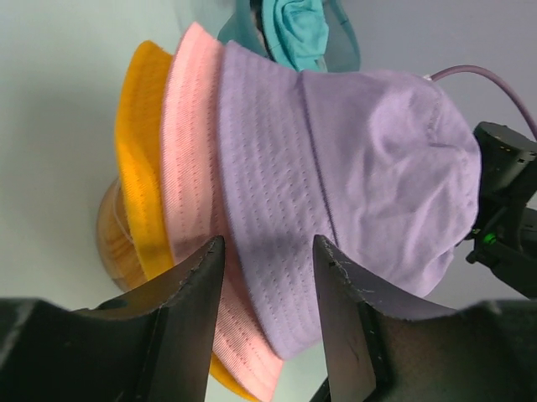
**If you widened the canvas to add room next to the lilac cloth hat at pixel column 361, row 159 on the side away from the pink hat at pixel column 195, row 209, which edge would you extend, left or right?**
right

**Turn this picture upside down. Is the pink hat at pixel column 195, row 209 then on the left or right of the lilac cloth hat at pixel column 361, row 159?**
right

